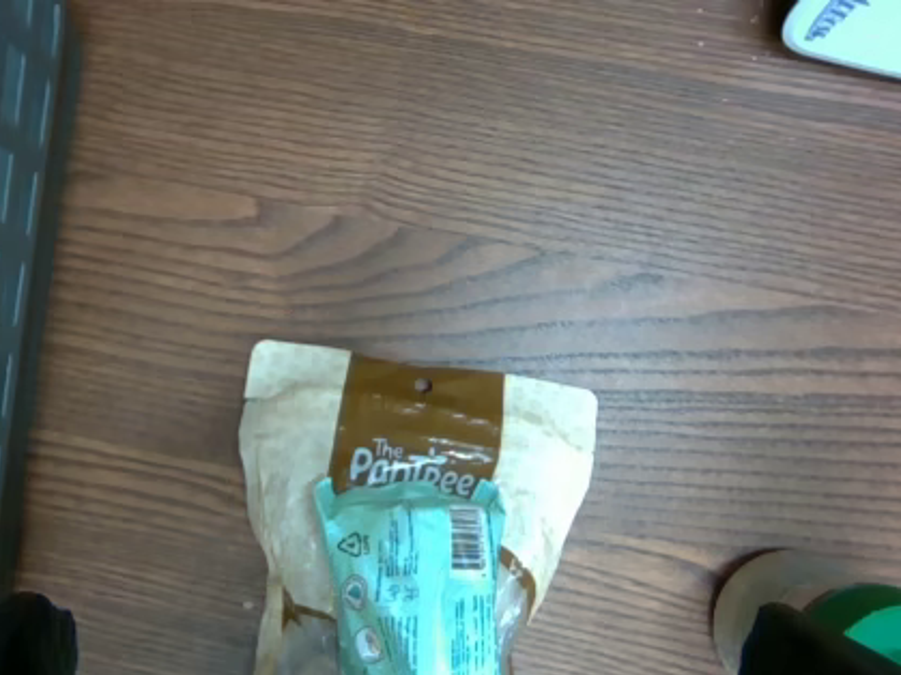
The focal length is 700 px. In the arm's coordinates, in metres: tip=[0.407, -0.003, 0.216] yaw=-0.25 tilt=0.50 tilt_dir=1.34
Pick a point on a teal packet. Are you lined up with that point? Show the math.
Teal packet: pixel (413, 538)
Spot straight below the gripper: (400, 492)
Offset right in the image ≈ 0.005 m
Offset up in the image ≈ -0.016 m
Image right, in the arm's axes = (cos(yaw), sin(yaw)) = (cos(-0.25), sin(-0.25)) = (0.969, -0.247)
Image up, in the arm's axes = (-sin(yaw), cos(yaw)) = (0.247, 0.969)
Move = offset right × image right + offset up × image up = 0.005 × (0.969, -0.247) + (-0.016) × (0.247, 0.969) = (0.001, -0.017) m
Target = tip + move = (0.407, -0.003) + (0.001, -0.017) = (0.408, -0.020) m
Distance to move = √(0.001² + (-0.017)²) = 0.017 m
Lined up (within 0.02 m)? 0.017 < 0.02, so yes
